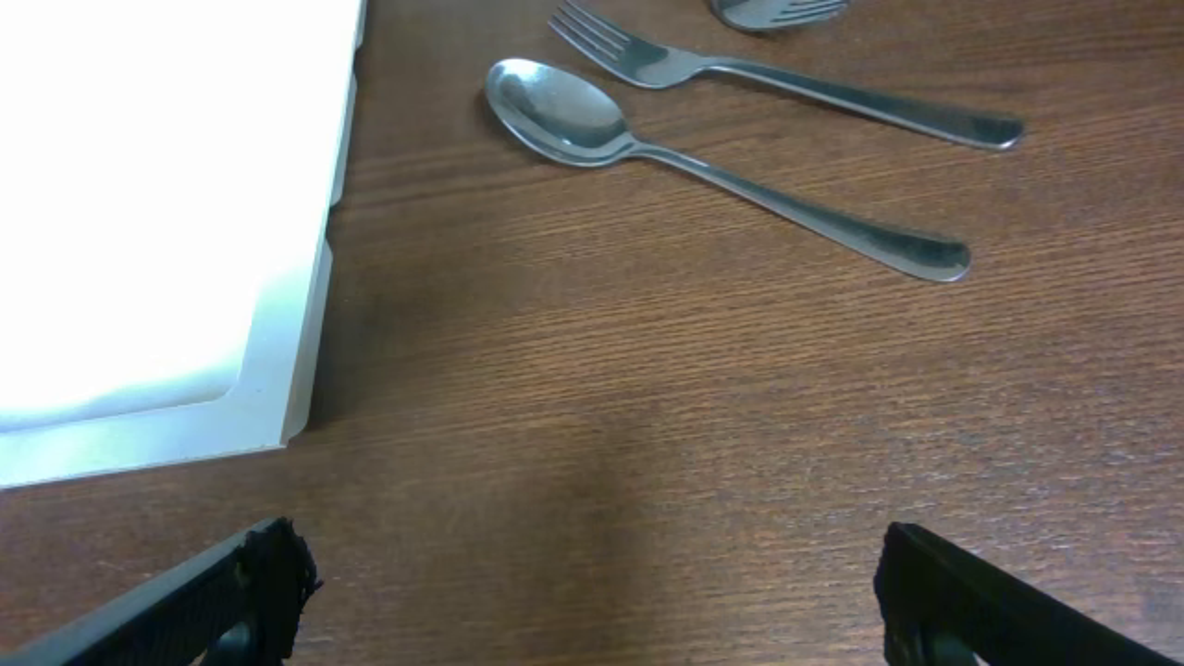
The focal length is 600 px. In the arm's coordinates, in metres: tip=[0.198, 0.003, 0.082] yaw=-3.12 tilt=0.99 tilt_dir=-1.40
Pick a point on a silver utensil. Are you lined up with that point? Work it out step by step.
Silver utensil: pixel (557, 111)
Where the gripper would land, going straight down: (659, 616)
Gap right in the picture: about -0.030 m
Gap up in the picture: about 0.195 m
Picture right, in the arm's axes = (cos(yaw), sin(yaw)) = (cos(-3.12), sin(-3.12)) = (-1.000, -0.022)
Picture up, in the arm's axes = (-sin(yaw), cos(yaw)) = (0.022, -1.000)
Move = gap right * picture right + gap up * picture up = -0.030 * (-1.000, -0.022) + 0.195 * (0.022, -1.000) = (0.034, -0.194) m
Goal = tip + move = (0.198, 0.003) + (0.034, -0.194) = (0.232, -0.191) m
Length of the move = sqrt(0.034^2 + (-0.194)^2) = 0.197 m
Lined up (within 0.02 m)? 0.197 >= 0.02, so no
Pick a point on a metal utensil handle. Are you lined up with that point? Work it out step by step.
Metal utensil handle: pixel (985, 130)
Where the gripper would land, going straight down: (659, 616)
Gap right in the picture: about 0.136 m
Gap up in the picture: about 0.165 m
Picture right, in the arm's axes = (cos(yaw), sin(yaw)) = (cos(-3.12), sin(-3.12)) = (-1.000, -0.022)
Picture up, in the arm's axes = (-sin(yaw), cos(yaw)) = (0.022, -1.000)
Move = gap right * picture right + gap up * picture up = 0.136 * (-1.000, -0.022) + 0.165 * (0.022, -1.000) = (-0.132, -0.168) m
Goal = tip + move = (0.198, 0.003) + (-0.132, -0.168) = (0.066, -0.165) m
Length of the move = sqrt((-0.132)^2 + (-0.168)^2) = 0.214 m
Lined up (within 0.02 m)? 0.214 >= 0.02, so no
